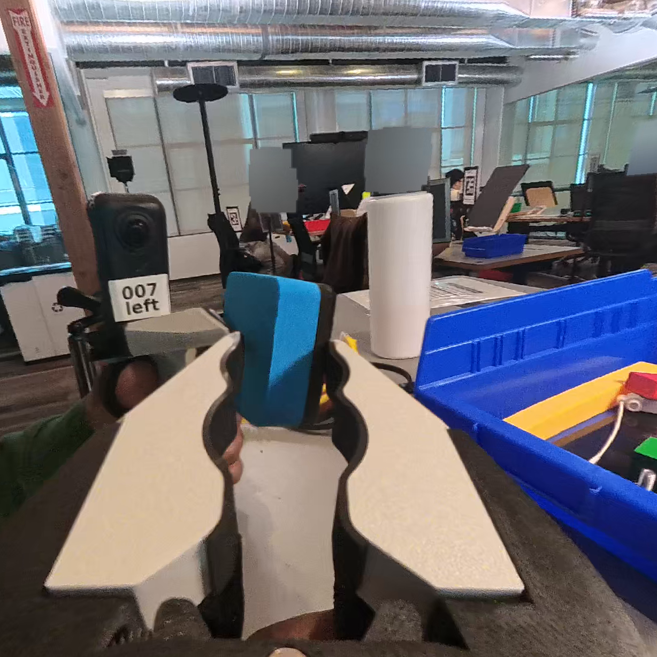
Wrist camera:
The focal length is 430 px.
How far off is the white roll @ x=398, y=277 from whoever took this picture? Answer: About 0.513 m.
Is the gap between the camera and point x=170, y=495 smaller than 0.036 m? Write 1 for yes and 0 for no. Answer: 0
